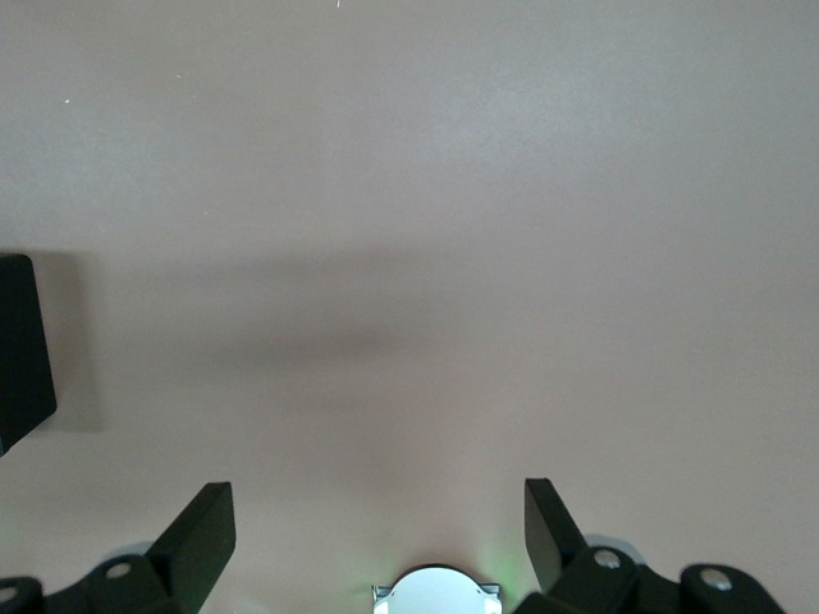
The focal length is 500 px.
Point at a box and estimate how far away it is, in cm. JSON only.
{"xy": [19, 346], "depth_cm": 59.5}
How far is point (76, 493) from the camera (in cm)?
71.1
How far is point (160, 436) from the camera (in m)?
0.68
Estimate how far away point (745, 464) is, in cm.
65.3
